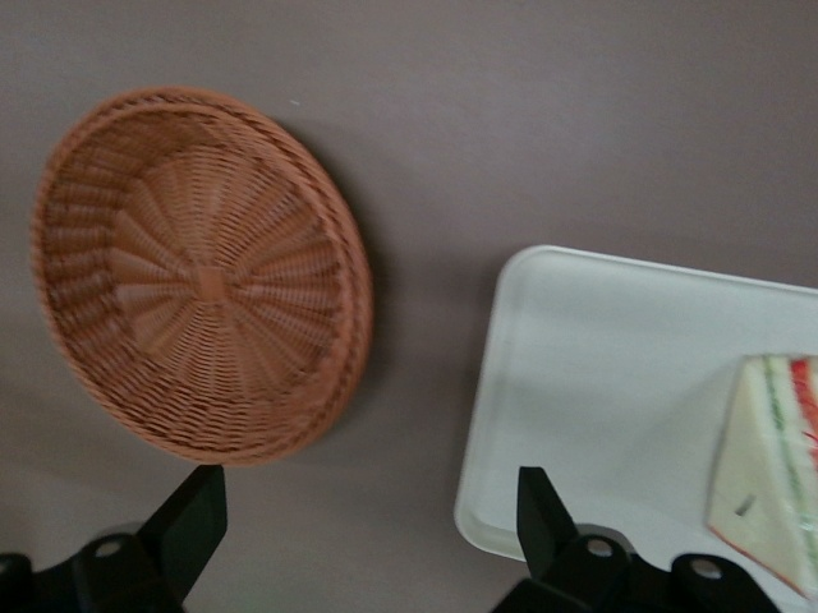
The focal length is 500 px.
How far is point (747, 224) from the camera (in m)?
0.329
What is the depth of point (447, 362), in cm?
40.2
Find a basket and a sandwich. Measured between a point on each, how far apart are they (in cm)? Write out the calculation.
Basket: at (193, 275), depth ≈ 42.4 cm
Sandwich: at (768, 473), depth ≈ 36.0 cm
Gap across the image ≈ 47.2 cm
Depth gap = 42.4 - 36.0 = 6.4 cm
Distance = √(gap across the image² + depth gap²) = √(47.2² + 6.4²) = 47.6 cm
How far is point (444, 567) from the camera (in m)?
0.453
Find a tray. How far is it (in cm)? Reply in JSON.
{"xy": [564, 385], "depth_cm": 38.4}
